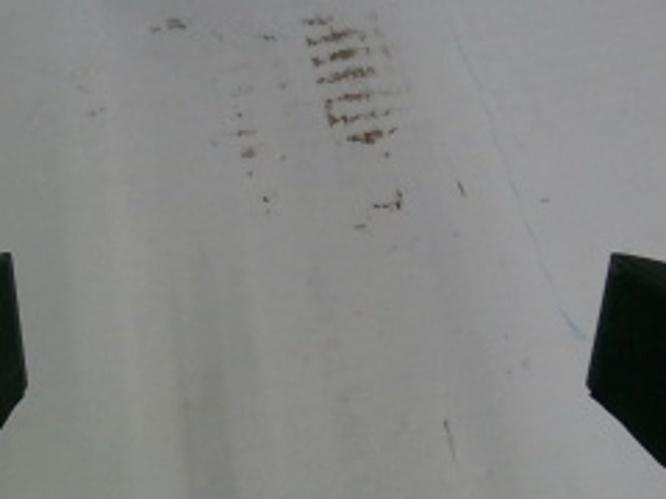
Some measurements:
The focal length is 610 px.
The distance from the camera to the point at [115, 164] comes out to 24.0 centimeters.
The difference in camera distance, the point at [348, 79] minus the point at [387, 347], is 4.2 centimeters.
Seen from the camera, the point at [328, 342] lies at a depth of 23.6 centimeters.
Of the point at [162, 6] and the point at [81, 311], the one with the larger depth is the point at [162, 6].
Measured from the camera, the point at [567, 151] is 29.7 centimeters away.
